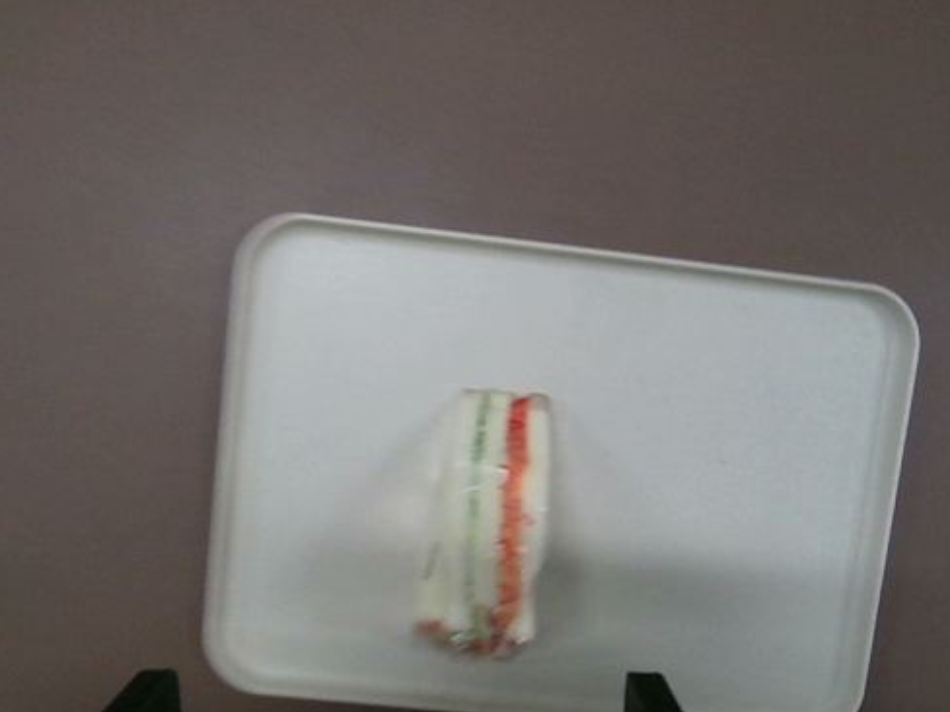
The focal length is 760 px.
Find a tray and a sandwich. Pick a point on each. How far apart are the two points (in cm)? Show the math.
Tray: at (732, 489), depth ≈ 43.0 cm
Sandwich: at (493, 528), depth ≈ 35.7 cm
Offset across the image ≈ 14.0 cm
Depth offset = 43.0 - 35.7 = 7.3 cm
Straight-line distance = √(offset across the image² + depth offset²) = √(14.0² + 7.3²) = 15.8 cm
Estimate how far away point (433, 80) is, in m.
0.41
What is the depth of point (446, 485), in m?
0.39
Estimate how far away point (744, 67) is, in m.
0.41
